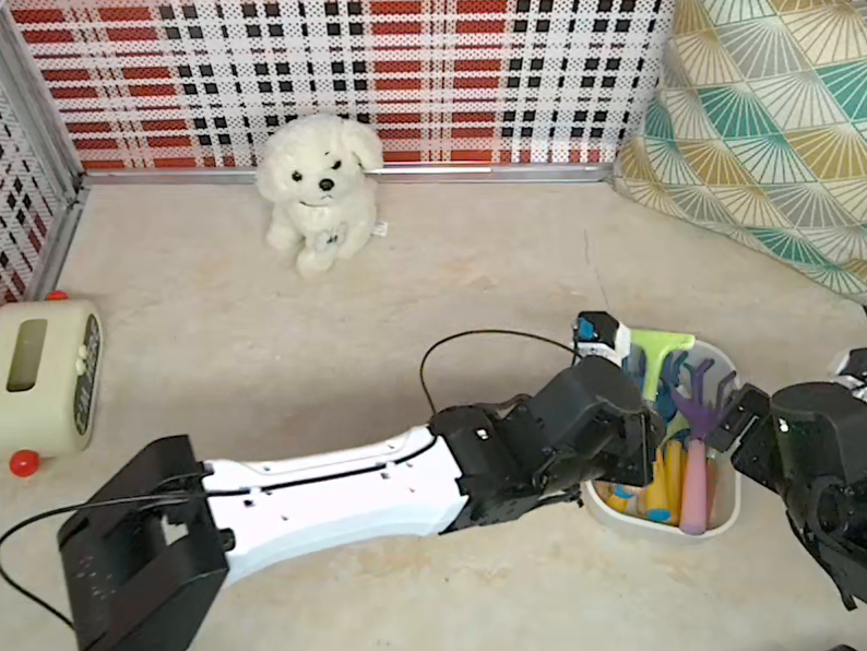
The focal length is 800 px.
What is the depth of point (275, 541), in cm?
46.6
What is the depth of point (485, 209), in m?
1.196
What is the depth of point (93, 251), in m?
1.165
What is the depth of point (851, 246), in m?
0.993
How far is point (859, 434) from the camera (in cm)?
56.0
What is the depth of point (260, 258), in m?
1.150
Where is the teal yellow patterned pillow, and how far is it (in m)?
(806, 116), 0.924 m
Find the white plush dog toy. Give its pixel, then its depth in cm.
(316, 177), 99.5 cm
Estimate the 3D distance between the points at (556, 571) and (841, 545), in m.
0.384
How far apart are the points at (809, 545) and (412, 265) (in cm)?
65.6
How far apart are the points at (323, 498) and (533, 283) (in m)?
0.663
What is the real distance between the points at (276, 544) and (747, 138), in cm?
77.1
